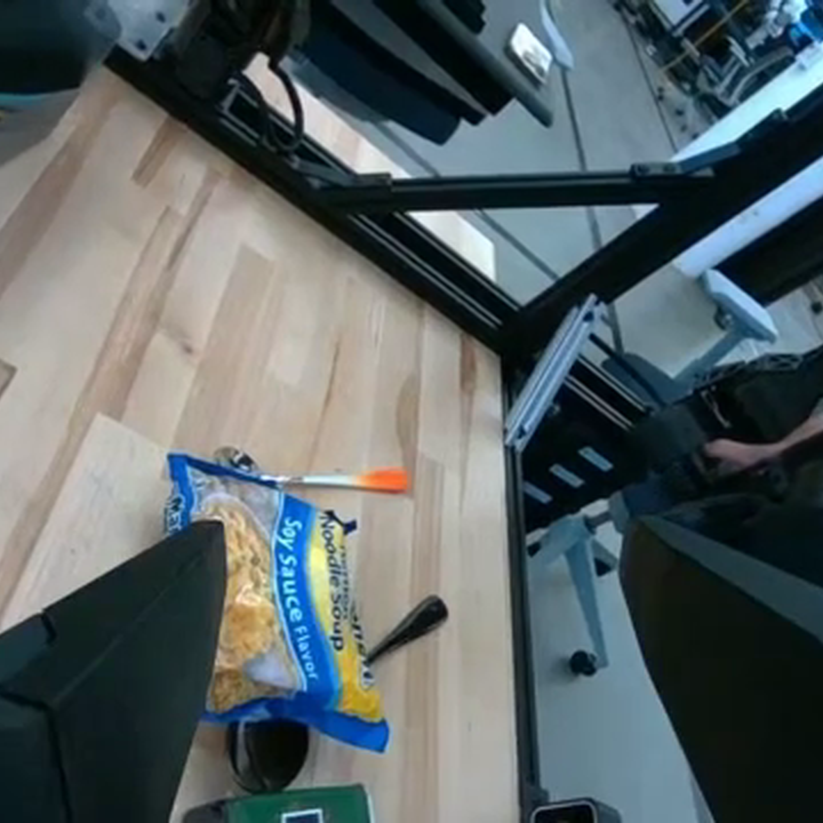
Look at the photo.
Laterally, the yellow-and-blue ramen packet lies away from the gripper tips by 4.0 cm left.
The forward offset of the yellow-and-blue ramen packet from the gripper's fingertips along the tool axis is 17.6 cm.
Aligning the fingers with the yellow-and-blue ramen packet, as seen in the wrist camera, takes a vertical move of 16.5 cm down.
